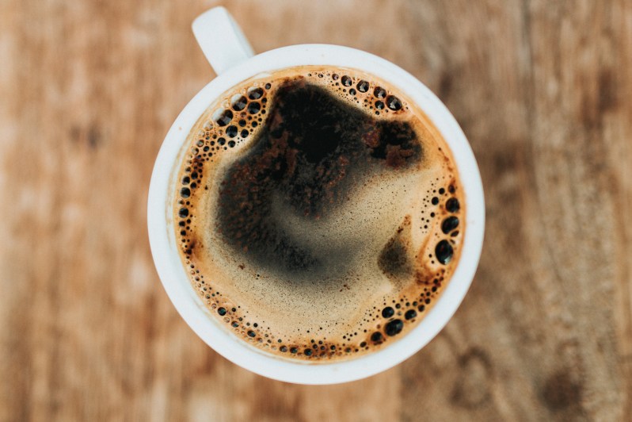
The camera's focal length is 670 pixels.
What is the distance between the camera and the coffee, in meters?

0.180m

distance camera the white ceramic mug
Answer in meters.

0.170m

Judging from the image, how far is the coffee seen at (318,212) from the white ceramic mug seen at (169,159), in meters?

0.041m

how far away is the mug handle from the camera in this shot
Answer in meters.

0.166m

Tell me the distance from the viewpoint to point (105,47). Answer in meters.

0.196m

Estimate the real-world distance between point (162,15) and the mug handle seen at (221,39). Answer in meters.

0.038m

